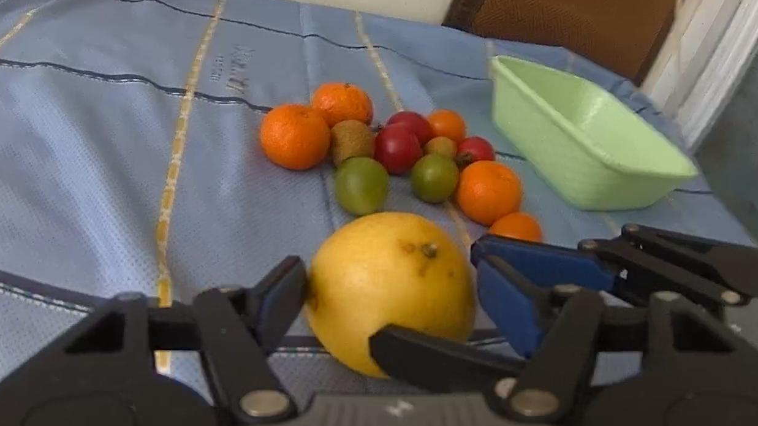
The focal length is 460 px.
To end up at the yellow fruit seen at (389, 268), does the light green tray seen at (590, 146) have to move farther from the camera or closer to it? closer
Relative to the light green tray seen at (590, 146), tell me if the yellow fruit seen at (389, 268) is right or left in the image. left
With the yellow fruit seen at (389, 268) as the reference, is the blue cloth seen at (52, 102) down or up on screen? up
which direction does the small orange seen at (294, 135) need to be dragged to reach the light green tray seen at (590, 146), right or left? right
